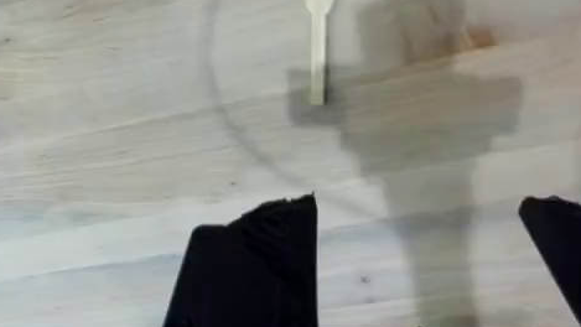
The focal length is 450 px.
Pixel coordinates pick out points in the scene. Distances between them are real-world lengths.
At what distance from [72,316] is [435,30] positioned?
18.84 inches

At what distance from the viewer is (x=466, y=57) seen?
0.364 meters

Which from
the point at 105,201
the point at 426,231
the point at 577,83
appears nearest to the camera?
the point at 577,83

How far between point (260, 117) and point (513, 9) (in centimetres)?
22.4

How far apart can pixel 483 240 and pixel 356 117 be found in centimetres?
17.0

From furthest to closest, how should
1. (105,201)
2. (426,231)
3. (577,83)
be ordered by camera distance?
(105,201)
(426,231)
(577,83)

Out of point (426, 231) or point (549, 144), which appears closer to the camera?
point (549, 144)

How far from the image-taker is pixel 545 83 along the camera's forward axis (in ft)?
1.184

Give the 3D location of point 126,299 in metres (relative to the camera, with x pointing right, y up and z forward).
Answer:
(-0.176, -0.146, 0.495)

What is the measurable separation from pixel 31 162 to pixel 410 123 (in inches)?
14.30

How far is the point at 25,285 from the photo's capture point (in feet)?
1.662

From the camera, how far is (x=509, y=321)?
44.0cm

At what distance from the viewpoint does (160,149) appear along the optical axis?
430 millimetres

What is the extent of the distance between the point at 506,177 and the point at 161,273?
0.352m

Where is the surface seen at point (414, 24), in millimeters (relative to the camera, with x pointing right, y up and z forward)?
(100, 112, 361)

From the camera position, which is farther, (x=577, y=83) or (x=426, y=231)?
(x=426, y=231)

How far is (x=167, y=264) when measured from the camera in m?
0.472

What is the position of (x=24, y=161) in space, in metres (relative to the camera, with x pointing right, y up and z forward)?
(-0.258, 0.001, 0.455)

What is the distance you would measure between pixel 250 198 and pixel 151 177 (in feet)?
0.319

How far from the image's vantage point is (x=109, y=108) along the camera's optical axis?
42.4 centimetres

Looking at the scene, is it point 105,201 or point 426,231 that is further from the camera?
point 105,201

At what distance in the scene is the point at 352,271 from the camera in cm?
44.5

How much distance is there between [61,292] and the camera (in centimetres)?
50.4
